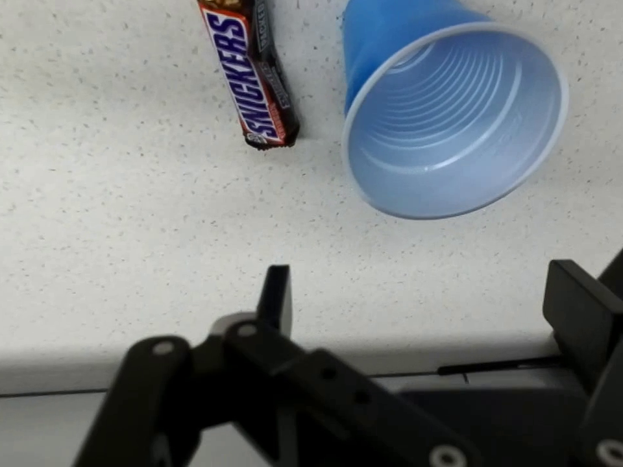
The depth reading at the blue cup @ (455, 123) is 23.9 cm.
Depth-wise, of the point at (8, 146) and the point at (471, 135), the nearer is the point at (471, 135).
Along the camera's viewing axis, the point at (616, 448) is 6.8 cm out.
